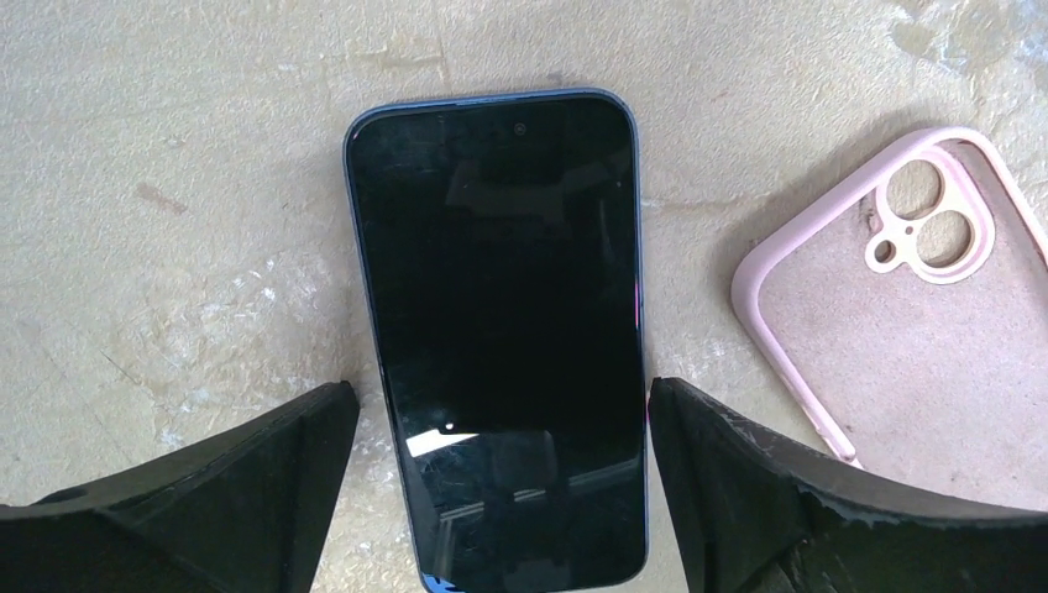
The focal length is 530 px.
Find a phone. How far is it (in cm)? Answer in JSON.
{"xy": [492, 178], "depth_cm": 13.2}
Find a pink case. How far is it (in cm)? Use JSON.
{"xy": [904, 342], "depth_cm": 15.6}
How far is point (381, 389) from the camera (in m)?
0.15
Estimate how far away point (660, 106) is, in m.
0.14
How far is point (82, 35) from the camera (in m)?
0.12
